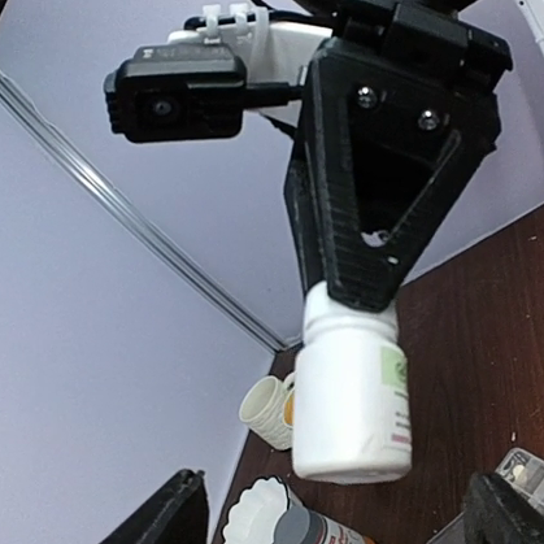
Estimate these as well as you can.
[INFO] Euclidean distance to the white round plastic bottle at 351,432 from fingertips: 1.8cm
